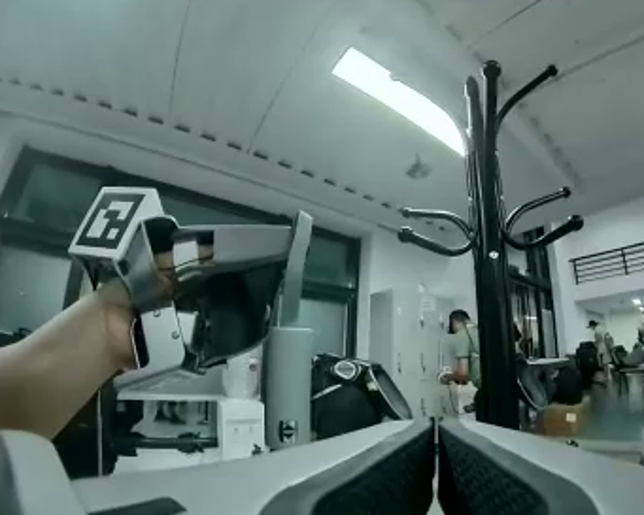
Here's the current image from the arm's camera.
How far does the point at column 518, row 161 lie from the point of view of this shot, in feet? Just the number. 6.6
Can you see the coat rack? Yep.
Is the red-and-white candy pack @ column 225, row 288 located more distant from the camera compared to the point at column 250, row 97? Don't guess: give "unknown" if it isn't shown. unknown
